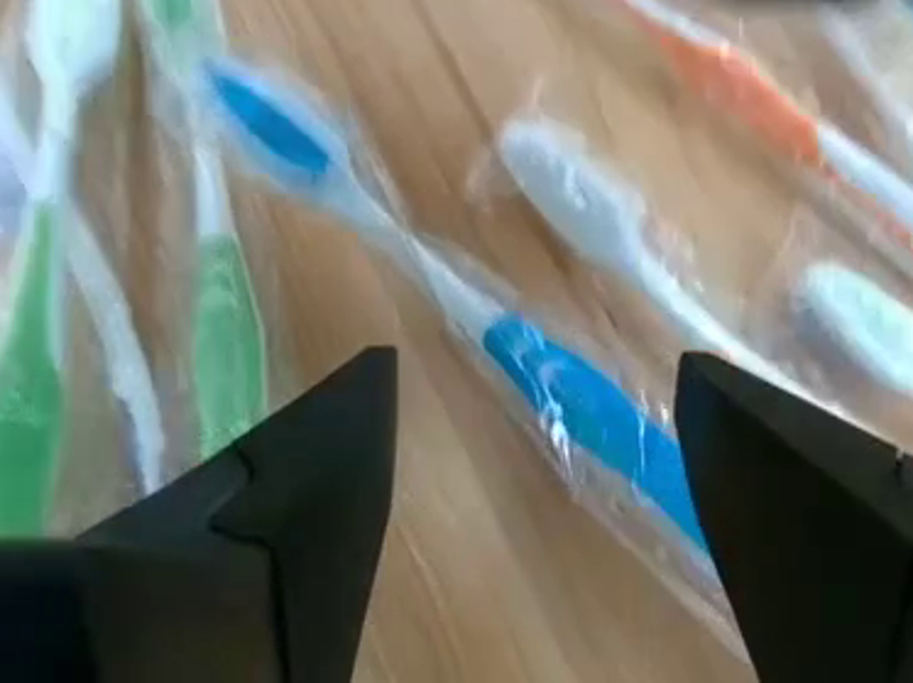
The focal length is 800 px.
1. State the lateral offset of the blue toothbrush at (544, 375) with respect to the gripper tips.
Right: 0.4 centimeters.
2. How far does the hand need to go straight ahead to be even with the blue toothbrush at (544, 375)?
3.0 centimeters.
